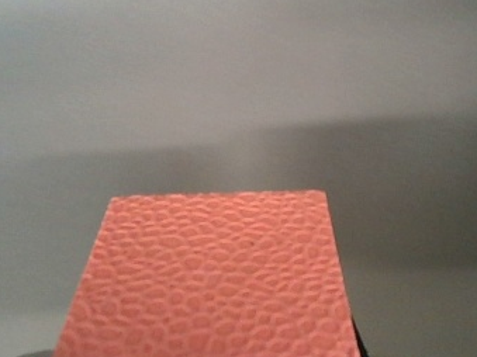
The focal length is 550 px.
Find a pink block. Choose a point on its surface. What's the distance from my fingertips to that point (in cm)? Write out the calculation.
Where the fingertips would meet: at (223, 341), depth ≈ 16.4 cm
Pink block: at (207, 350), depth ≈ 10.5 cm
Ahead = object depth - fingertip depth = 10.5 - 16.4 = -5.9 cm
Right of the fingertips ≈ 0.1 cm
Down from the fingertips ≈ -2.1 cm
Total distance = √(ahead² + right² + down²) = √((-5.9)² + 0.1² + (-2.1)²) = 6.3 cm
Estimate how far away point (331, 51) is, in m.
0.222
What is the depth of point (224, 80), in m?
0.226
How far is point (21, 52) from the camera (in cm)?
22.2
